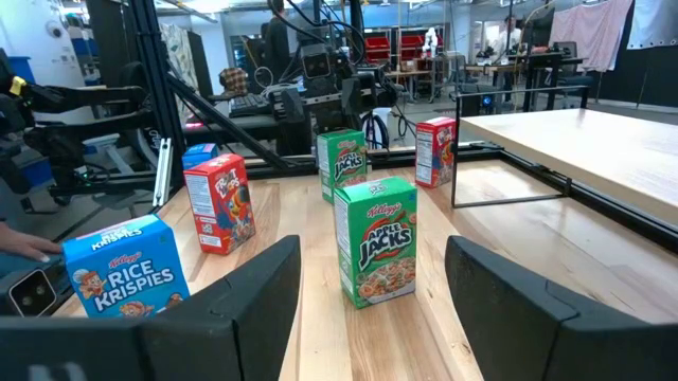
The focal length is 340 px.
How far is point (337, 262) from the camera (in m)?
0.428
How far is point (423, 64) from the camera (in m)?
4.159
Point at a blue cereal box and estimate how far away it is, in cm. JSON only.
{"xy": [123, 265], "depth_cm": 26.5}
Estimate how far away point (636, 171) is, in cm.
25.4
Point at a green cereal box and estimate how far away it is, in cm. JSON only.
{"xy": [375, 204], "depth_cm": 31.7}
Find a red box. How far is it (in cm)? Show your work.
Location: (217, 188)
Edges: (212, 159), (232, 249)
Size in the image = √((232 − 212)² + (249 − 159)²) = 92 px
Real size ≈ 12.5 cm
Distance = focal length × real size ÷ size in the image = 340 × 12.5 ÷ 92 = 46.2 cm
